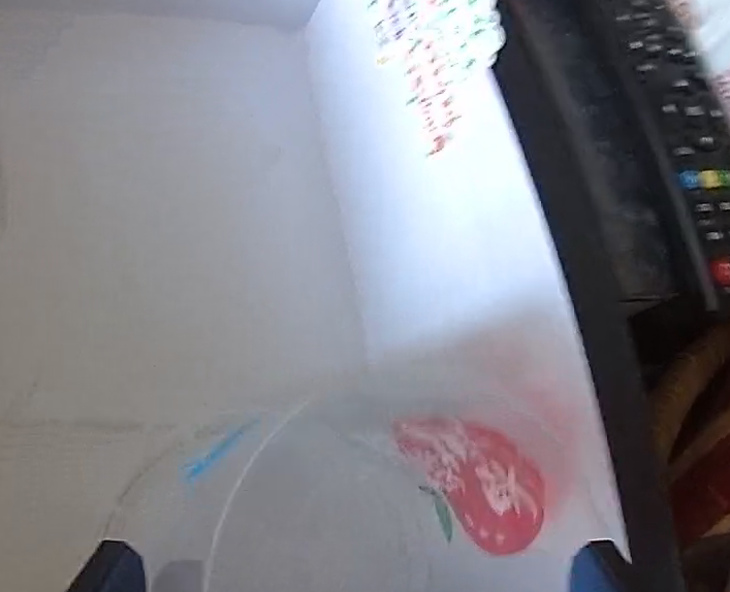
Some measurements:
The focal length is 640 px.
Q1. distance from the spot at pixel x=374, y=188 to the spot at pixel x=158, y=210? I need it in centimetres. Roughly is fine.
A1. 8 cm.

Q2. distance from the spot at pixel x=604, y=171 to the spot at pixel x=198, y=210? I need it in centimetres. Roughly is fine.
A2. 15 cm.

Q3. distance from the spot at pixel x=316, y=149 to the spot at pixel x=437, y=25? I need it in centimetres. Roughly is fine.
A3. 9 cm.

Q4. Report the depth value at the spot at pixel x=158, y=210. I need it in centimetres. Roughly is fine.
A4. 23 cm.

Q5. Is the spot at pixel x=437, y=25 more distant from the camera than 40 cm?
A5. No.

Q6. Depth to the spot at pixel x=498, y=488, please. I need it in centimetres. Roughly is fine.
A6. 15 cm.

